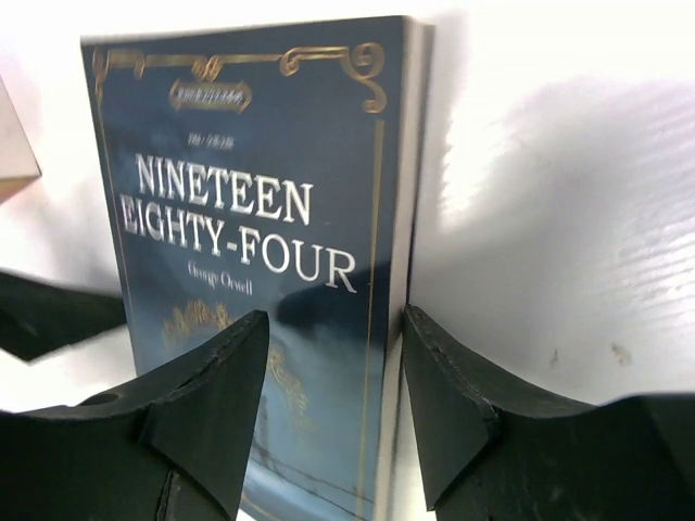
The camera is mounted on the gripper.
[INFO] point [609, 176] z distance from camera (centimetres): 11
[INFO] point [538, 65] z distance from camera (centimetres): 11
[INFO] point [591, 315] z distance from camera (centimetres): 12
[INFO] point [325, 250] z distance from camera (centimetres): 13
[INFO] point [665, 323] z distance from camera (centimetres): 11
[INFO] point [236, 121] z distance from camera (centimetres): 14
